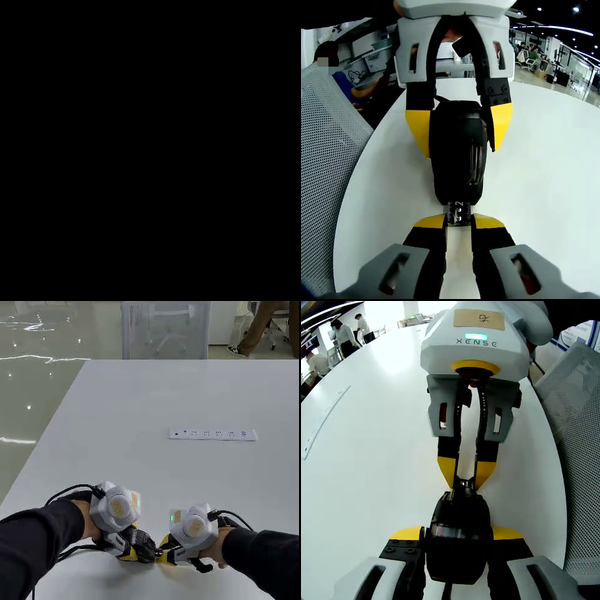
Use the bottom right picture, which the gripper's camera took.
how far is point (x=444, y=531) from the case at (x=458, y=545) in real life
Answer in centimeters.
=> The distance is about 1.3 centimeters.
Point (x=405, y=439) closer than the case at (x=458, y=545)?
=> No.
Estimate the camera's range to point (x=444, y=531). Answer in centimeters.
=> Around 7.7 centimeters.
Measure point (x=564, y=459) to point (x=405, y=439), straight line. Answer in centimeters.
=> Just about 29.3 centimeters.
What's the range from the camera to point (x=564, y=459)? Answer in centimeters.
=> I'd estimate 20.0 centimeters.
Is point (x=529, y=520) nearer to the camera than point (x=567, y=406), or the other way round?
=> Looks like point (x=529, y=520).
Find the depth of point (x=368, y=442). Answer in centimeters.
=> It's roughly 22.5 centimeters from the lens.
